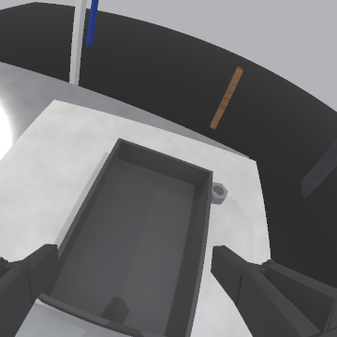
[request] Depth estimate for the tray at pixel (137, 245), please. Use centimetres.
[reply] Somewhere near 28.6 cm.
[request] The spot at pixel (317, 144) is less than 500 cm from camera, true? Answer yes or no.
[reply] Yes
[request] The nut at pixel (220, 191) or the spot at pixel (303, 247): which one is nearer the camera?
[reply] That's the nut at pixel (220, 191).
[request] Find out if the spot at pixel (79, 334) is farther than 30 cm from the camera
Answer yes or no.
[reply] No
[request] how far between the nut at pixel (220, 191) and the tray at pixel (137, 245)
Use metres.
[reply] They're about 0.175 m apart.
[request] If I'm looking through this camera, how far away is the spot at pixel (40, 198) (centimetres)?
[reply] Looks like 28.8 cm.
